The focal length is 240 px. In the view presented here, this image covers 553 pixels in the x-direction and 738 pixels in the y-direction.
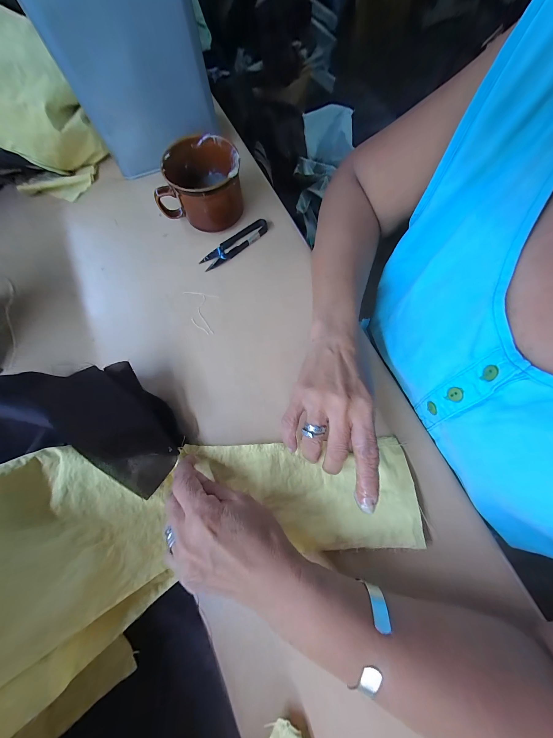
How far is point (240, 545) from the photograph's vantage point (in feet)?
0.531

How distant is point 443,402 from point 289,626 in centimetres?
19.3

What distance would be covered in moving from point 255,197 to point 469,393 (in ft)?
1.123

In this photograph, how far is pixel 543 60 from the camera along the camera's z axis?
132 millimetres

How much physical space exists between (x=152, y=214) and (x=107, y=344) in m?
0.190

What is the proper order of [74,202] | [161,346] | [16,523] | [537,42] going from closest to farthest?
1. [537,42]
2. [16,523]
3. [161,346]
4. [74,202]

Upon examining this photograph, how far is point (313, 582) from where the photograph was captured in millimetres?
156

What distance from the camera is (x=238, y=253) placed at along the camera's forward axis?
0.304m

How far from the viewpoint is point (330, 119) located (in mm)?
734

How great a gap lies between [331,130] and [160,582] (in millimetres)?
1081

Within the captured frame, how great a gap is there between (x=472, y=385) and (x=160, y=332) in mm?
303

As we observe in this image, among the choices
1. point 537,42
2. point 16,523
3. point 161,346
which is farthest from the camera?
point 161,346

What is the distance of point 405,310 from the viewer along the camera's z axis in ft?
0.795

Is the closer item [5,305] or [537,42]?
[537,42]

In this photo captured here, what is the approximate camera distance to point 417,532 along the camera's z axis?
0.671ft

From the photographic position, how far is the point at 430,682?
0.442ft

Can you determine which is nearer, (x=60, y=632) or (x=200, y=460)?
(x=60, y=632)

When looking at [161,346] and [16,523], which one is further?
[161,346]

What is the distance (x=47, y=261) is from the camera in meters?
0.313

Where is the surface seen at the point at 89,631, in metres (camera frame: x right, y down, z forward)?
(-0.122, 0.172, 0.157)

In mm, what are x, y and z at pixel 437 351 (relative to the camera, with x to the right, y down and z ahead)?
(135, -15, 202)

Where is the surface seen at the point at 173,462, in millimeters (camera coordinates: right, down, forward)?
(-91, 83, 212)

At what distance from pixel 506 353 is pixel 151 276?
356mm
